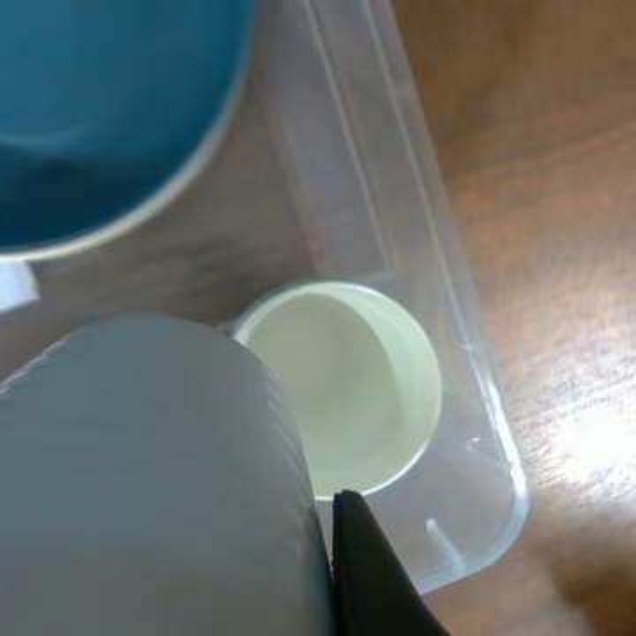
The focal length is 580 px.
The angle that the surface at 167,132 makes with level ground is 44 degrees.
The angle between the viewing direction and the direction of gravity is 10 degrees.
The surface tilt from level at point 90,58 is 14 degrees.
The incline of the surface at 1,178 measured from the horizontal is 22 degrees.
